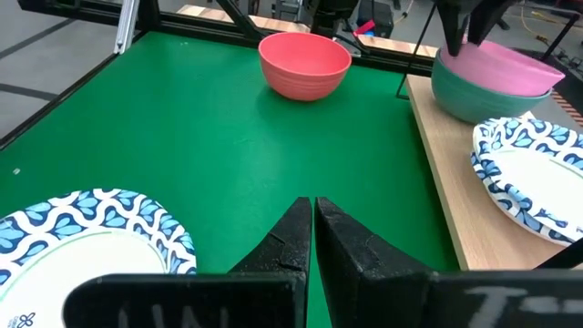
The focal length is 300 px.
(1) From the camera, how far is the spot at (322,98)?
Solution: Around 508 millimetres
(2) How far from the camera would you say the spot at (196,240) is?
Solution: Around 297 millimetres
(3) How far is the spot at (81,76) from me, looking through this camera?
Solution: Around 482 millimetres
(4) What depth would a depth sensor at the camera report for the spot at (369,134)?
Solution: Around 451 millimetres
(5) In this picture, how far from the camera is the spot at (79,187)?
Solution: Around 328 millimetres
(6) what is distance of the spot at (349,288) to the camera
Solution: Around 68 millimetres
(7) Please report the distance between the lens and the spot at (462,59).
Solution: Around 358 millimetres
